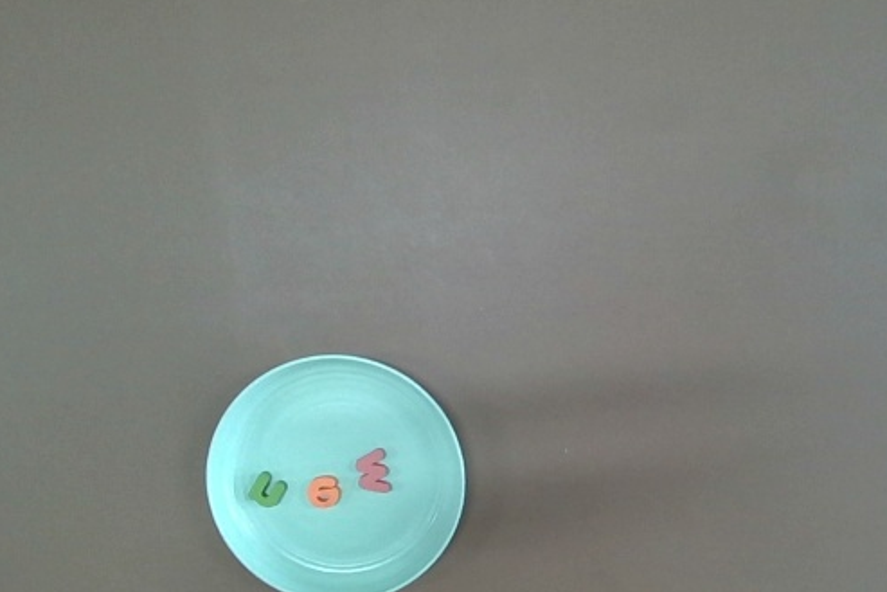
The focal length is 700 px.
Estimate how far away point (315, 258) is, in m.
0.540
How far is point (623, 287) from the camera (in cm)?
55.4
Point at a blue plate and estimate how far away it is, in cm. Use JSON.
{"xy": [333, 479], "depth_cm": 55.9}
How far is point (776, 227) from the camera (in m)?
0.553
